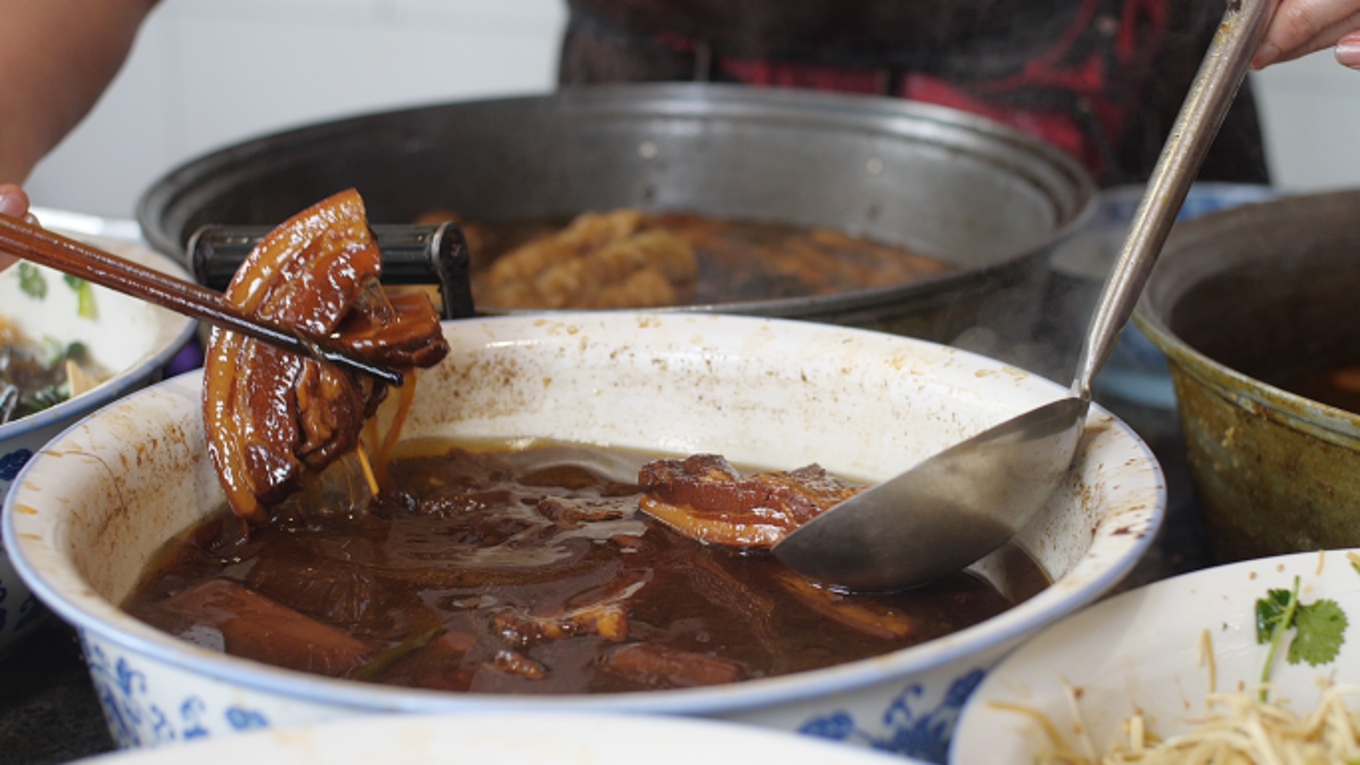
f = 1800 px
[request] what is distance of pixel (140, 569) to the camera
[reply] approximately 52.3 cm
[request] what is distance of the braised pork belly slice at (291, 388) to the camera
[reply] approximately 54.0 cm
[request] what is distance of the stainless steel pot at (694, 173) to the camera
[reply] approximately 90.6 cm
[request] what is distance of pixel (418, 593) to the camera
[reply] approximately 51.1 cm
[request] what is distance of pixel (529, 398) to the camera
[reply] approximately 60.5 cm
